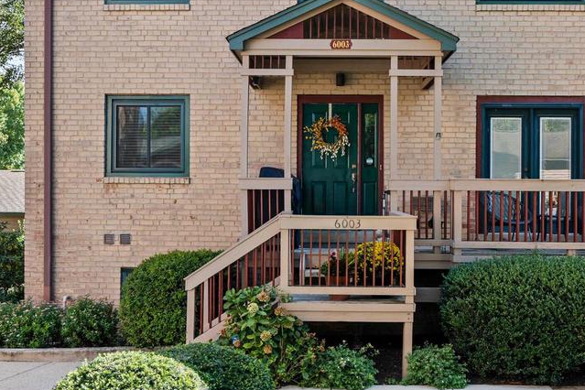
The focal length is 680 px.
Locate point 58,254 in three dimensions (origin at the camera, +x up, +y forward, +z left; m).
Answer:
(-0.94, 11.27, 3.77)

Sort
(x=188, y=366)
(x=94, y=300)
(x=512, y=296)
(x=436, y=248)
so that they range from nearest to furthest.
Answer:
(x=188, y=366)
(x=512, y=296)
(x=436, y=248)
(x=94, y=300)

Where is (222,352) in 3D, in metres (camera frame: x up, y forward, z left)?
(-1.40, 6.22, 0.62)

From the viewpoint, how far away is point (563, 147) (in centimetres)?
1089

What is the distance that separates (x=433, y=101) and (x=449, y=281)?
3.49 meters

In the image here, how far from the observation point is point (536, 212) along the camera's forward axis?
8.96 meters

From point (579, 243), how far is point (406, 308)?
8.64 ft

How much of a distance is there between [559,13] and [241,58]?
205 inches

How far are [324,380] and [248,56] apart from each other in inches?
181

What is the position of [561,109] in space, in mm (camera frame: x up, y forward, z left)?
(1389, 10840, -4360)

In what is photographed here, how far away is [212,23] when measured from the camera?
1103cm

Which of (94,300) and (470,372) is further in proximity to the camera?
(94,300)

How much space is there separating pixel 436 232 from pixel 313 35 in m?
3.24

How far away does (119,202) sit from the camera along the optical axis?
11238 mm

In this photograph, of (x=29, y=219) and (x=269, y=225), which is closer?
(x=269, y=225)

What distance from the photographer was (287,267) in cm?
828

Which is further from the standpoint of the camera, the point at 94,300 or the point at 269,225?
the point at 94,300

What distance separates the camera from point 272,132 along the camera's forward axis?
11037mm

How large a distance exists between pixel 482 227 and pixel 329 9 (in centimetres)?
367

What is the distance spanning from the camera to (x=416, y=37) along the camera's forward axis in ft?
31.1

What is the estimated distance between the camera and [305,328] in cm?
829

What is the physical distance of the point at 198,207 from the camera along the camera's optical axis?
11.1 metres

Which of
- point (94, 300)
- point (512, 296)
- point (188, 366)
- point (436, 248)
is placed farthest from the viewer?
point (94, 300)
